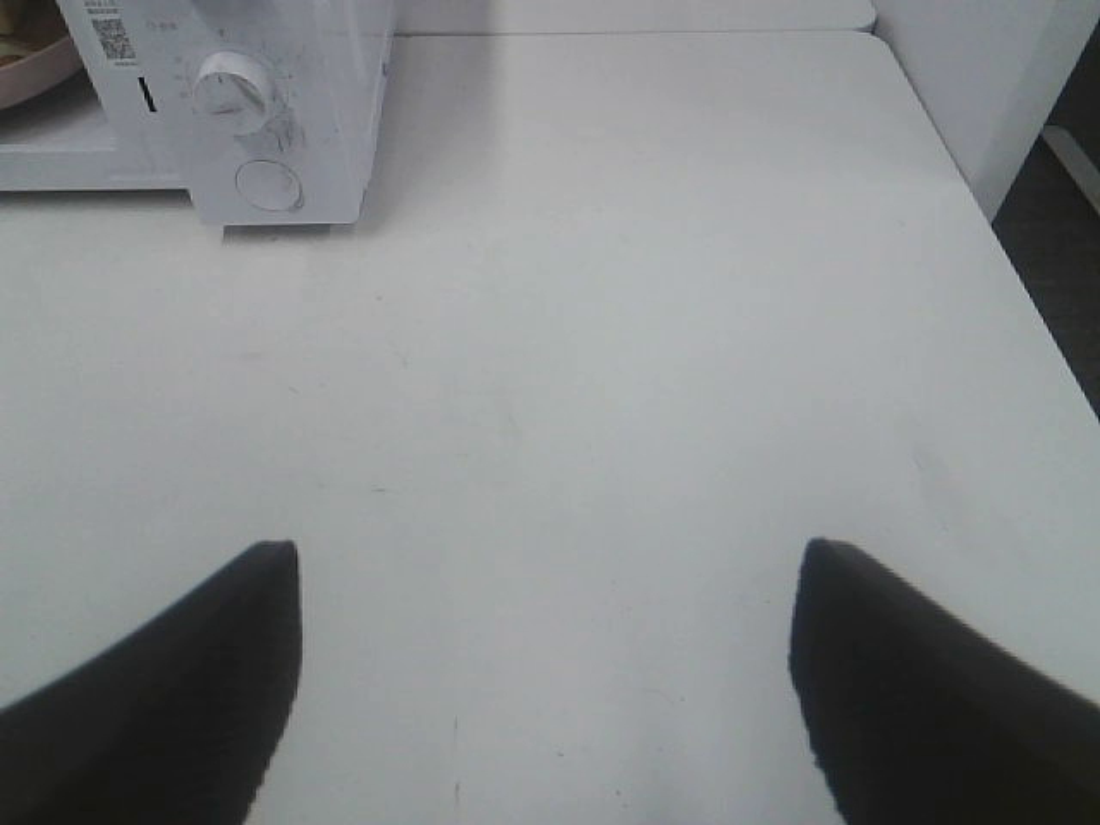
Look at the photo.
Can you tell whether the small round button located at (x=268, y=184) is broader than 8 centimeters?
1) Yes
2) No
2)
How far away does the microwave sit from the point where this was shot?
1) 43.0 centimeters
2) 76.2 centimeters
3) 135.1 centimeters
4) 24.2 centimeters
1)
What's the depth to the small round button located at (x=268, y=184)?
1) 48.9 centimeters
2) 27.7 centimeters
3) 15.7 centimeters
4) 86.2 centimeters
1)
